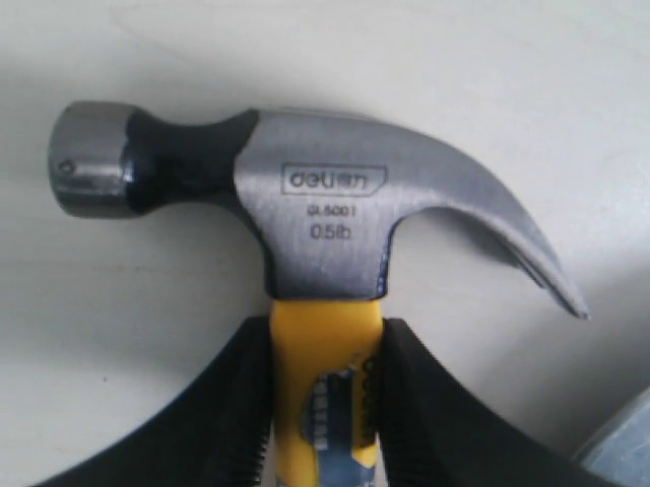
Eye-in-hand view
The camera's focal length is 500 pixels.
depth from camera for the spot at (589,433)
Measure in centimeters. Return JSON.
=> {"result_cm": 13.9}
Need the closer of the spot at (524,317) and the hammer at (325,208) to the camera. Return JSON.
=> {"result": "hammer at (325,208)"}
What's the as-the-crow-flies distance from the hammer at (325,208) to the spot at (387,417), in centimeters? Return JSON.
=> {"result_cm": 4.5}
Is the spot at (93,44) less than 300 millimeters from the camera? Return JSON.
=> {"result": true}
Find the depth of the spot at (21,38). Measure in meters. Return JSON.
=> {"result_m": 0.106}
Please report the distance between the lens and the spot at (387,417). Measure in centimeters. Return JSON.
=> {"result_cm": 10.2}
